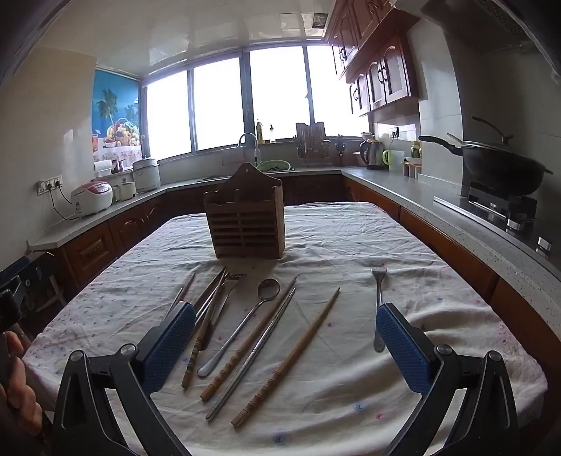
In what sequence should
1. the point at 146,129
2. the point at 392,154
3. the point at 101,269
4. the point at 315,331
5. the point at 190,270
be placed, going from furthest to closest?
the point at 146,129 > the point at 392,154 > the point at 101,269 > the point at 190,270 > the point at 315,331

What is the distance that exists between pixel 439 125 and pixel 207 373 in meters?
1.128

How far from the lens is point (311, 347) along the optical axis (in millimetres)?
218

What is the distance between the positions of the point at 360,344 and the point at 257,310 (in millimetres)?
144

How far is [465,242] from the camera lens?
12.79 inches

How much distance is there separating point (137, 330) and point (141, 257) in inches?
11.48

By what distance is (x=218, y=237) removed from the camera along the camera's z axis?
427mm

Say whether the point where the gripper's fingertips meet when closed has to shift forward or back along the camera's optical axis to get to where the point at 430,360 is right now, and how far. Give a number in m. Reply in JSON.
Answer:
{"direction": "back", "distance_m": 0.074}

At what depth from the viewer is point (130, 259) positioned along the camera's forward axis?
46.2 centimetres

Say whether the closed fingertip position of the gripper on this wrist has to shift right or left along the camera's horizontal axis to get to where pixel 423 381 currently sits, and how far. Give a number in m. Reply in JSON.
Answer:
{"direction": "right", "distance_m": 0.048}

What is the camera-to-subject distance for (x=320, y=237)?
49.7 cm

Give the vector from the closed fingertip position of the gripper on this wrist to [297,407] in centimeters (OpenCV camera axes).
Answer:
(1.0, 11.0, 1.9)

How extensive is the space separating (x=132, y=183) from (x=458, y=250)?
1.937 meters

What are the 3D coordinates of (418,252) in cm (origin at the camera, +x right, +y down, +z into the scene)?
(27.2, 2.3, 38.0)

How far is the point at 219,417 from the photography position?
0.458ft

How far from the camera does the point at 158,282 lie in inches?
14.07

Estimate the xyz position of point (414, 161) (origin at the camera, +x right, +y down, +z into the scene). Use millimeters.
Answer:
(720, -438, 984)

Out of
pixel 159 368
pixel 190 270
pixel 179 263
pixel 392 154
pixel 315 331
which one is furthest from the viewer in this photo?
pixel 392 154

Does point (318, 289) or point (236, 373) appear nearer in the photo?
point (236, 373)

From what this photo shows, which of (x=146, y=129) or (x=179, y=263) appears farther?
(x=146, y=129)

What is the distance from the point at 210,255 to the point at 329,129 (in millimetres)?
2082

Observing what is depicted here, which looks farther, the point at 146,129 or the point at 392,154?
the point at 146,129

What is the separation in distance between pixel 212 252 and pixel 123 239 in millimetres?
1057

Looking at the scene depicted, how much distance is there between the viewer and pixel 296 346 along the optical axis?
218 mm

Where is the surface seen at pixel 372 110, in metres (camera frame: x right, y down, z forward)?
(0.652, -0.969, 1.295)

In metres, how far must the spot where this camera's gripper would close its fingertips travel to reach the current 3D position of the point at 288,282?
0.216

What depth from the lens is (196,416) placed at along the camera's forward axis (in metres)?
0.137
